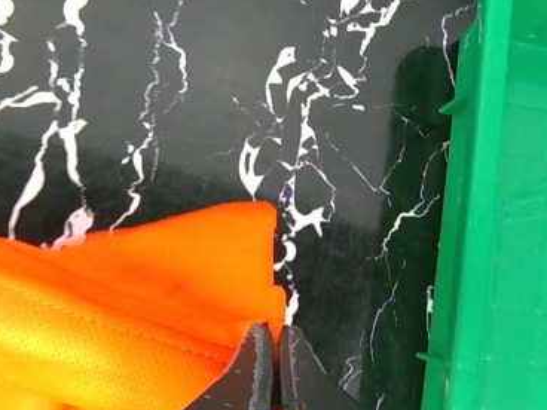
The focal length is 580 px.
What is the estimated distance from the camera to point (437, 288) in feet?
0.950

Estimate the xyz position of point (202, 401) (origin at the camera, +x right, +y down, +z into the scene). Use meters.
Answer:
(-0.011, 0.032, 0.092)

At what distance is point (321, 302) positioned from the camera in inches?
11.42

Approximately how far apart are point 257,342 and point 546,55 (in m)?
0.269

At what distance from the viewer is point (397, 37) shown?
1.029 ft

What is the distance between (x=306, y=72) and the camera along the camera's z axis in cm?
30.5

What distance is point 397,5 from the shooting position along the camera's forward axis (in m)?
0.316

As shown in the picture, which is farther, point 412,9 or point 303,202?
point 412,9

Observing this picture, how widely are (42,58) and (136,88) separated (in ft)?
0.151

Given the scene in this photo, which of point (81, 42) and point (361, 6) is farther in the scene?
point (361, 6)

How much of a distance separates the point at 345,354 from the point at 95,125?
167mm

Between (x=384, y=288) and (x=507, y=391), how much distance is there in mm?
85

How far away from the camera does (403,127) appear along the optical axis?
0.308 meters

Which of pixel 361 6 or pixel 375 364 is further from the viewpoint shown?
pixel 361 6

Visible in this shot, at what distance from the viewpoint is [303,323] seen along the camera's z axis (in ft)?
0.944

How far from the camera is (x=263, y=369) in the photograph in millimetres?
110

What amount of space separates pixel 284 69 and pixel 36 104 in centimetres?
12.2

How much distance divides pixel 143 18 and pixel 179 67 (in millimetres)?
30

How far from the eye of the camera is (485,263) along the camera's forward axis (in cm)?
23.8

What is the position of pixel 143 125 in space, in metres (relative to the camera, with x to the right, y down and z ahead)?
(-0.063, -0.038, 0.290)

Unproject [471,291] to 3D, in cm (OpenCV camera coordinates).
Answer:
(8.2, 3.6, 23.6)
